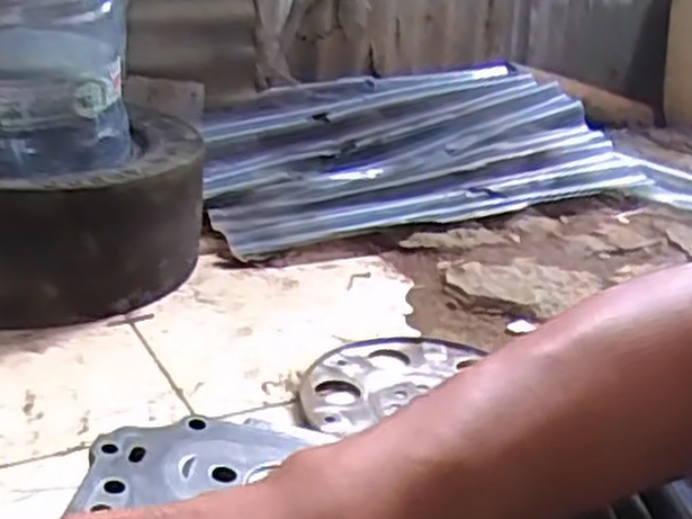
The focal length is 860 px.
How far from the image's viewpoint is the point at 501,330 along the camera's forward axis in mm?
1101

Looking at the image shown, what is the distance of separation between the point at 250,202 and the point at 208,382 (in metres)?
0.505

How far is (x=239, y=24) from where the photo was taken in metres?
1.466

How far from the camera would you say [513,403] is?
1.151 feet

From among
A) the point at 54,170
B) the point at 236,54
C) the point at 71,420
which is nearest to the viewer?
the point at 71,420

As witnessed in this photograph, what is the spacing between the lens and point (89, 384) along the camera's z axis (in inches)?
34.88

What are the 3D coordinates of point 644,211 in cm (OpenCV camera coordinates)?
(53.0, -8.6, 153.9)

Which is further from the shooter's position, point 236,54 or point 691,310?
point 236,54

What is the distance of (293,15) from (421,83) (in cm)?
28.4

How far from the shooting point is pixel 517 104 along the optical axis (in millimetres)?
1712

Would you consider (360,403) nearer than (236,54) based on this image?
Yes

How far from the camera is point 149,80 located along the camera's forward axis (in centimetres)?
136.0

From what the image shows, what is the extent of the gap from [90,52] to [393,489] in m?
0.875

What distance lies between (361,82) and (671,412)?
132.6cm

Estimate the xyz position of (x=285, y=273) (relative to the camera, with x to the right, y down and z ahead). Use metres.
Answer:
(-0.085, 0.019, 1.208)

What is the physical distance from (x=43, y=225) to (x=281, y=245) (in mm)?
396

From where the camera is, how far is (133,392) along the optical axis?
2.873ft

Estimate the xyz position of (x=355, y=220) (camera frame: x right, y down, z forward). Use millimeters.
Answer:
(14, -62, 1356)

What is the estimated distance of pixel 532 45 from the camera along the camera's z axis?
210.6cm

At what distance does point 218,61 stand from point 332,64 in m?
0.408

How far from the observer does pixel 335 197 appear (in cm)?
141.3

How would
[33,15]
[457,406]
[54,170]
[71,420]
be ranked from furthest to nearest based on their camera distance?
[54,170]
[33,15]
[71,420]
[457,406]

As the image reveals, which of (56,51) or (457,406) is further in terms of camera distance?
(56,51)
